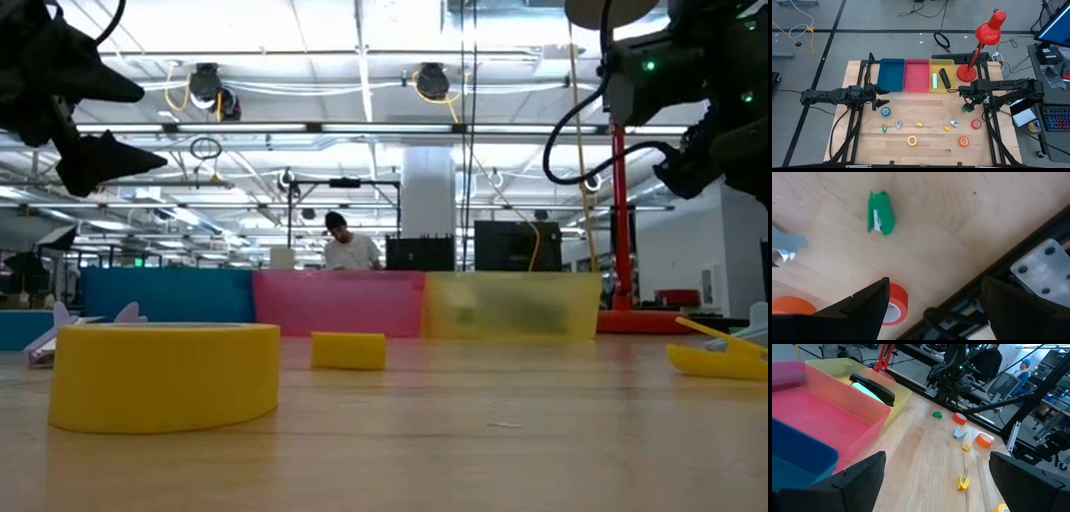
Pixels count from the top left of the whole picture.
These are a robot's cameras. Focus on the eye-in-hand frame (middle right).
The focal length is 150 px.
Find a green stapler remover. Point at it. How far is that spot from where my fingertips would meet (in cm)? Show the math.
Where the fingertips would meet: at (935, 282), depth ≈ 10.9 cm
Green stapler remover: at (880, 213), depth ≈ 13.7 cm
Forward = object depth - fingertip depth = 13.7 - 10.9 = 2.8 cm
Right of the fingertips ≈ -4.8 cm
Down from the fingertips ≈ -5.8 cm
Total distance = √(forward² + right² + down²) = √(2.8² + (-4.8)² + (-5.8)²) = 8.0 cm
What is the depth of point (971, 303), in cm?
19.0
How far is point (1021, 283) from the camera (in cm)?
16.9
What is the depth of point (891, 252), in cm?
17.3
